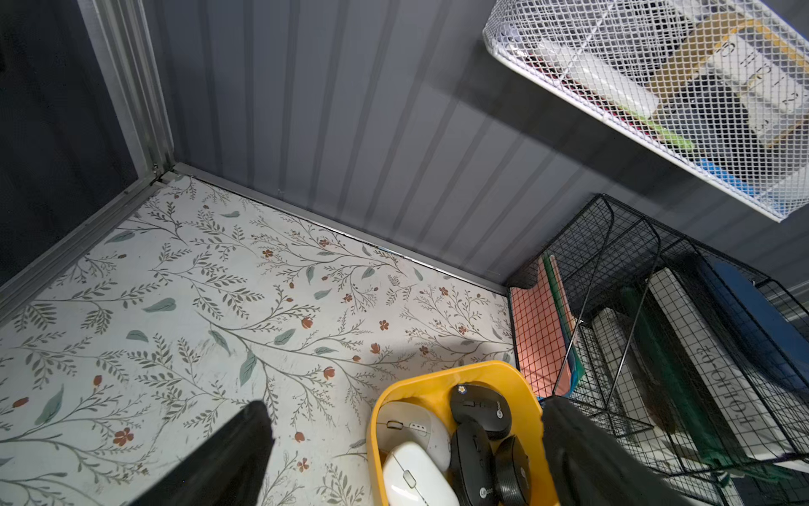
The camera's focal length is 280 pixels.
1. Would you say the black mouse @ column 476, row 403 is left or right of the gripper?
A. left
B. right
B
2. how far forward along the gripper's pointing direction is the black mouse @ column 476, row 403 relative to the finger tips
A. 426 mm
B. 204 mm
B
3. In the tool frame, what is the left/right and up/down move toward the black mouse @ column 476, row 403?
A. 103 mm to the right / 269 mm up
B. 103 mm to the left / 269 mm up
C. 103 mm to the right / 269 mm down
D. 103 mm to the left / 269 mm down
C
